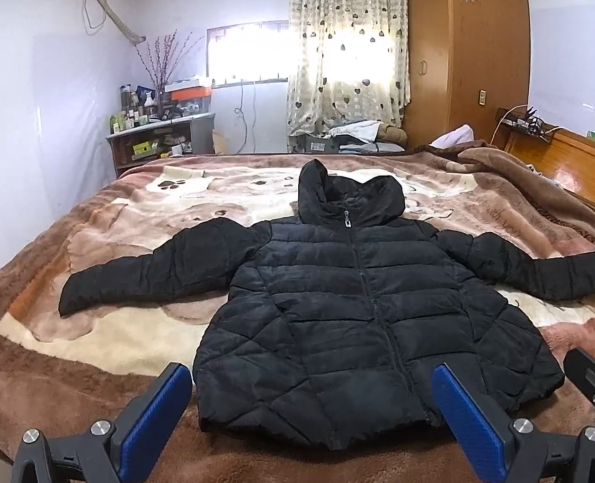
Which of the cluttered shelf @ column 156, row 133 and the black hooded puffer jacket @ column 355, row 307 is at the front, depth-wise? the black hooded puffer jacket
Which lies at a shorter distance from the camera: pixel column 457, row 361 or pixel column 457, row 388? pixel column 457, row 388
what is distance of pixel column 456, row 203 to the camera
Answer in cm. 86.6 cm
